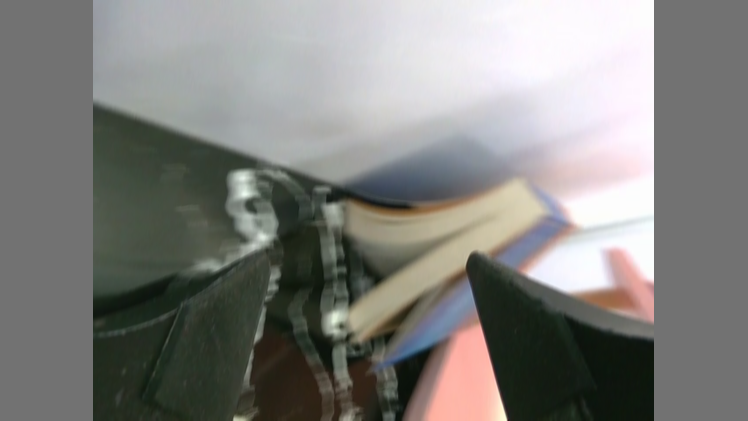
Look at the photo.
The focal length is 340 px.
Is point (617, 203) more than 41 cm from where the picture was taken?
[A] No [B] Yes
[B] Yes
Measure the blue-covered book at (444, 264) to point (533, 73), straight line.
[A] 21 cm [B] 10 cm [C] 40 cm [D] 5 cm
[B] 10 cm
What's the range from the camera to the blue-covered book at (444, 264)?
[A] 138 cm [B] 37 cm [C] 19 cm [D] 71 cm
[C] 19 cm
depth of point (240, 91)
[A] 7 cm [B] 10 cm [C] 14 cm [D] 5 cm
[C] 14 cm
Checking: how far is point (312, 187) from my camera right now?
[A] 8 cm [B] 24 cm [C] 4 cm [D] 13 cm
[B] 24 cm
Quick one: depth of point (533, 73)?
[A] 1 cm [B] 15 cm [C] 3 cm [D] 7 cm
[B] 15 cm
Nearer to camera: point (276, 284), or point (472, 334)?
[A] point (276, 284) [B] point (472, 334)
[A] point (276, 284)
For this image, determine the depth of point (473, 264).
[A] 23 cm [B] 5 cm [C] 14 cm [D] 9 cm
[C] 14 cm
